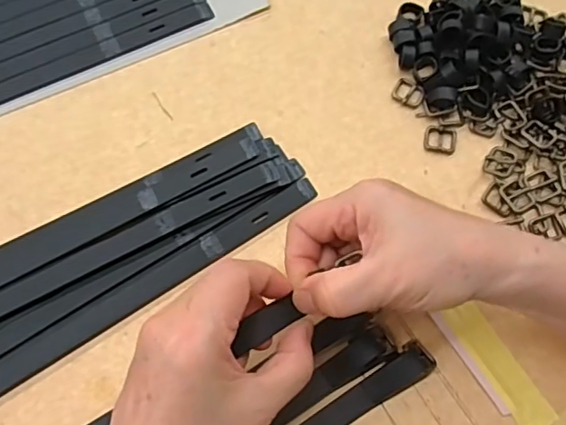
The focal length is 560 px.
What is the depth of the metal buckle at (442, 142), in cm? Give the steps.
Edge pixels: (423, 140), (456, 140)
Physical span ~ 2.4 cm
Apparent span = 456 - 423 = 33 px
Depth = focal length * physical span / apparent span = 560 * 2.4 / 33 = 40.7 cm
